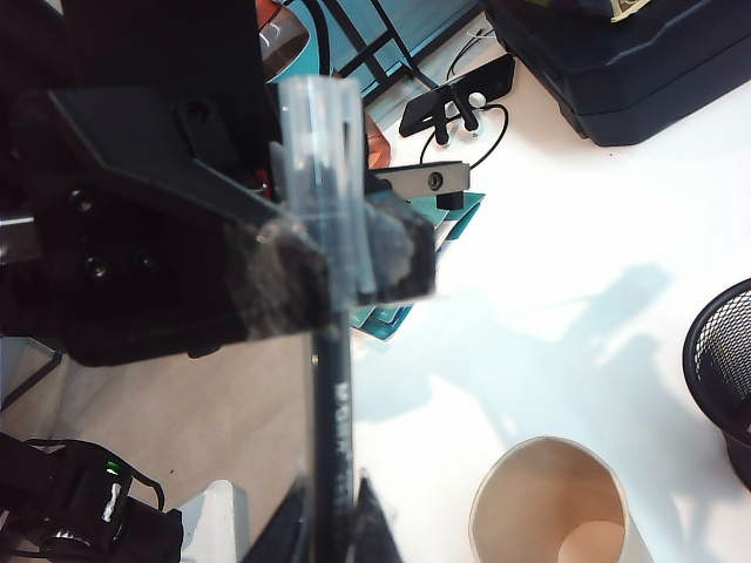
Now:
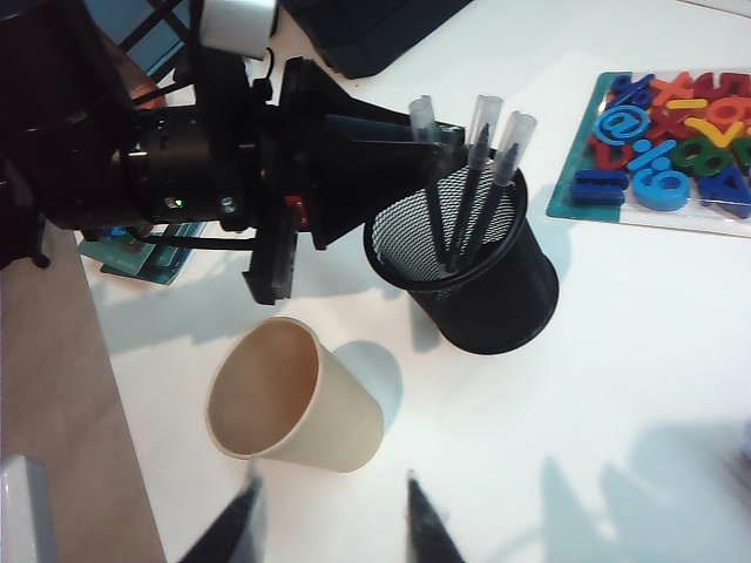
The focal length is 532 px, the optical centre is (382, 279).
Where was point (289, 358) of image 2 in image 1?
[555, 479]
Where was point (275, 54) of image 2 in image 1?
[509, 112]
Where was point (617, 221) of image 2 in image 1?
out of view
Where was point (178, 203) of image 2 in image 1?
moved
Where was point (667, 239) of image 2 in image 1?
out of view
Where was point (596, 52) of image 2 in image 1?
out of view
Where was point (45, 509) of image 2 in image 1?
[245, 546]
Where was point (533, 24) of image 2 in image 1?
out of view
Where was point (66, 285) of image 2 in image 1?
hidden
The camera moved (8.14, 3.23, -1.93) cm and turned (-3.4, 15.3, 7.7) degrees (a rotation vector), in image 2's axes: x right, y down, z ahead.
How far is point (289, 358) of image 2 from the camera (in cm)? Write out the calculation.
In image 1: (555, 479)
Lens distortion: small
Without the rotation = (555, 479) rotated by (3.4, -15.3, -7.7) degrees = (427, 420)
Parallax in x = 427 - 289 = 138 px
Pixels from centre = 427 - 382 = 45 px
Depth = (focal length * move right - pixels from centre * move ahead) / parallax = (532 * 8.14 - 45 * (-1.93)) / 138 = (4330.48 - (-86.85)) / 138 = 4417.33 / 138 = 32.0 cm
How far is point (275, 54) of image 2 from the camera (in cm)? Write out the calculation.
In image 1: (509, 112)
Lens distortion: small
Without the rotation = (509, 112) rotated by (3.4, -15.3, -7.7) degrees = (341, 75)
Parallax in x = 341 - 275 = 66 px
Pixels from centre = 341 - 382 = -41 px
Depth = (focal length * move right - pixels from centre * move ahead) / parallax = (532 * 8.14 - (-41) * (-1.93)) / 66 = (4330.48 - 79.13) / 66 = 4251.35 / 66 = 64.4 cm
